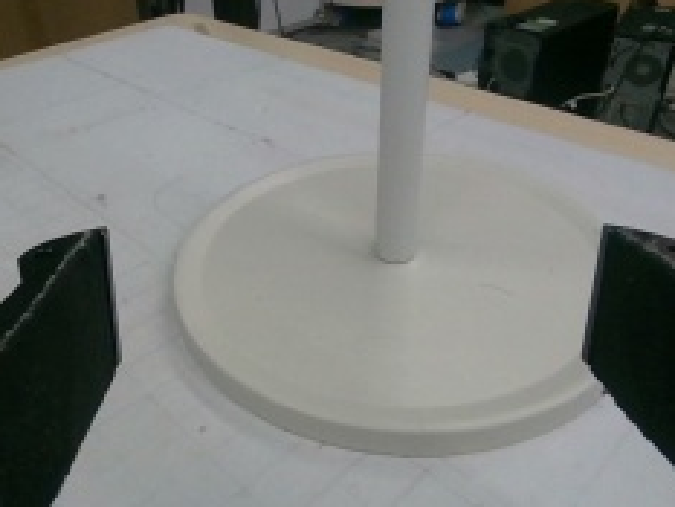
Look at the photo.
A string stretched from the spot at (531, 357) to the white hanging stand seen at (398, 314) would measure 0.053 m.
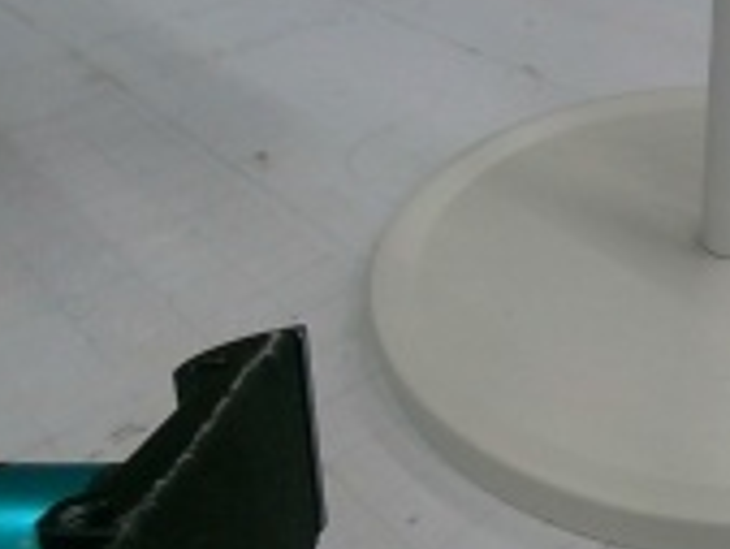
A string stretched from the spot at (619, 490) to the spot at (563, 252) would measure 0.091 m.
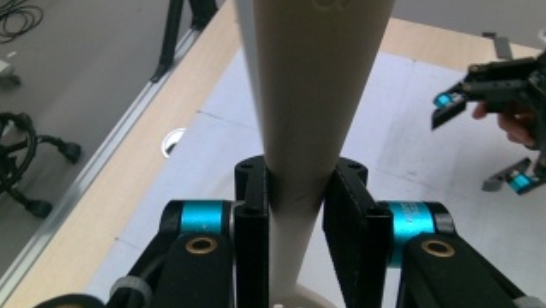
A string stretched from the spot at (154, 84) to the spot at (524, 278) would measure 1.326 m.
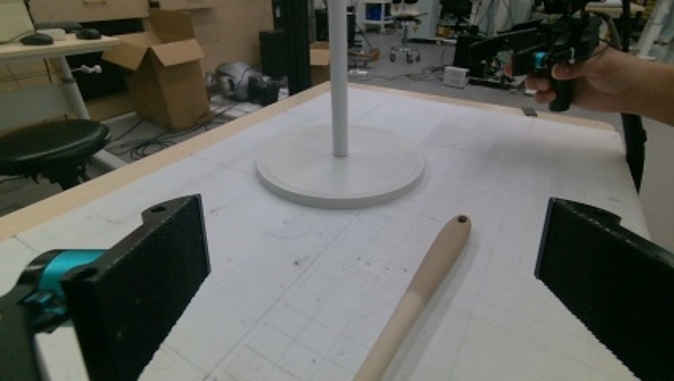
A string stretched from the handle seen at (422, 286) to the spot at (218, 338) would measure 0.143 m.
